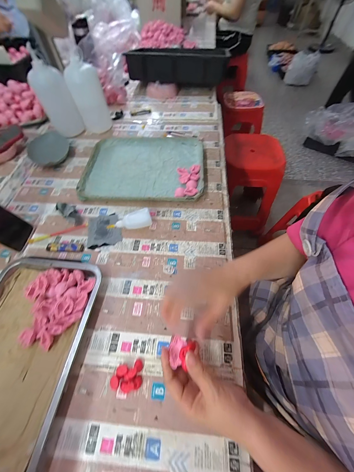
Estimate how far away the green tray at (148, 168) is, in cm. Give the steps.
Edge pixels: (77, 183), (204, 182)
Physical size ~ 37.4 cm
Apparent size = sqrt((204 - 77)**2 + (183 - 182)**2) = 127 px
Focal length ~ 190 px
Distance from the camera = focal length * physical size / apparent size = 190 * 37.4 / 127 = 56.0 cm
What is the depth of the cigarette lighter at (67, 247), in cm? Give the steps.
Edge pixels: (46, 247), (84, 247)
Physical size ~ 8.6 cm
Apparent size = 84 - 46 = 38 px
Distance from the camera = focal length * physical size / apparent size = 190 * 8.6 / 38 = 43.0 cm
